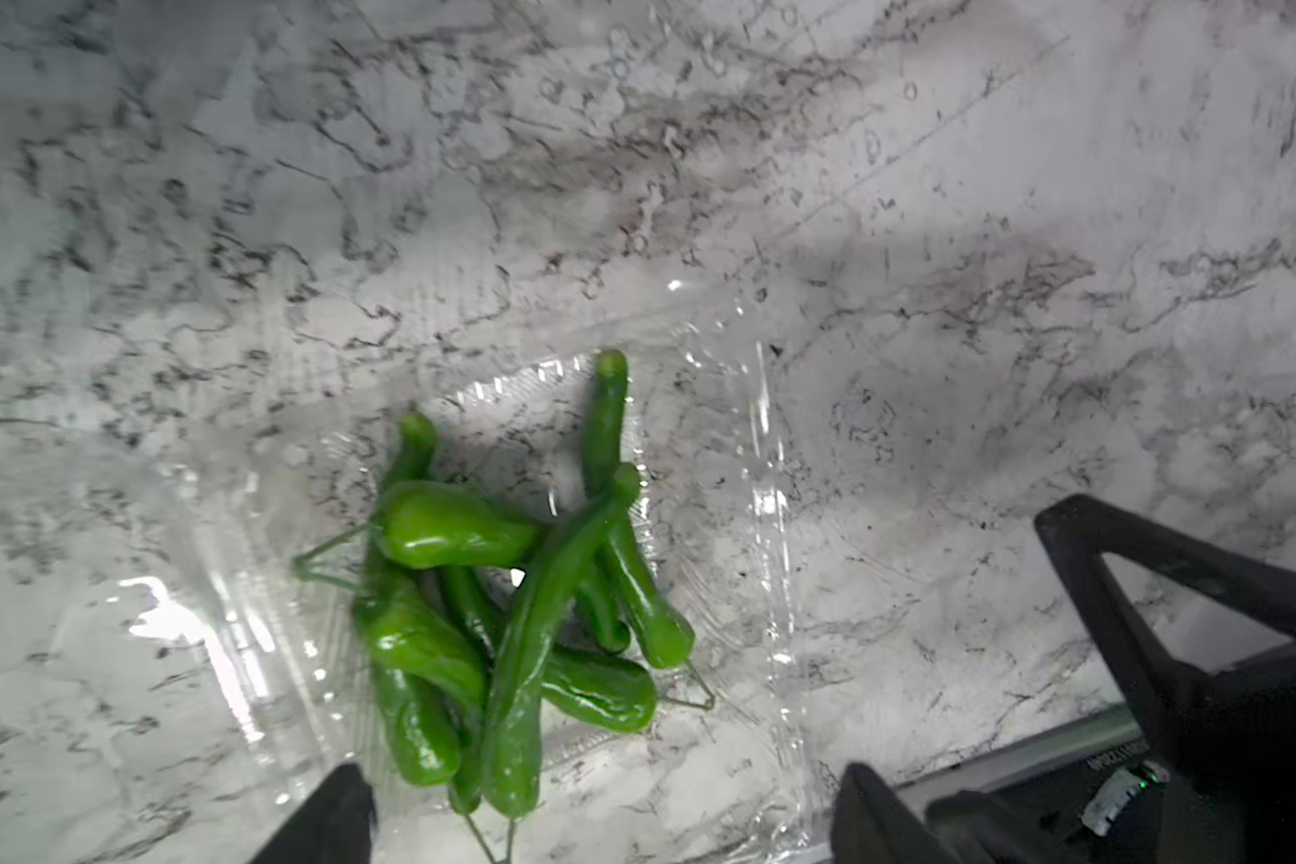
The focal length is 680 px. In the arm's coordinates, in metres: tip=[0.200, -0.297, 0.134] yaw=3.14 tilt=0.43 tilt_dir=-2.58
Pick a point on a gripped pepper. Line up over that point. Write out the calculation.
Gripped pepper: pixel (542, 601)
Going straight down, the gripper lands at: (459, 537)
Offset right in the picture ≈ 0.021 m
Offset up in the picture ≈ -0.020 m
Picture right, in the arm's axes = (cos(yaw), sin(yaw)) = (cos(3.14), sin(3.14)) = (-1.000, 0.002)
Picture up, in the arm's axes = (-sin(yaw), cos(yaw)) = (-0.002, -1.000)
Move = offset right × picture right + offset up × picture up = 0.021 × (-1.000, 0.002) + (-0.020) × (-0.002, -1.000) = (-0.021, 0.020) m
Goal = tip + move = (0.200, -0.297) + (-0.021, 0.020) = (0.179, -0.277) m
Distance to move = √((-0.021)² + 0.020²) = 0.029 m
Lined up to begin with (within 0.02 m)? 0.029 ≥ 0.02, so no
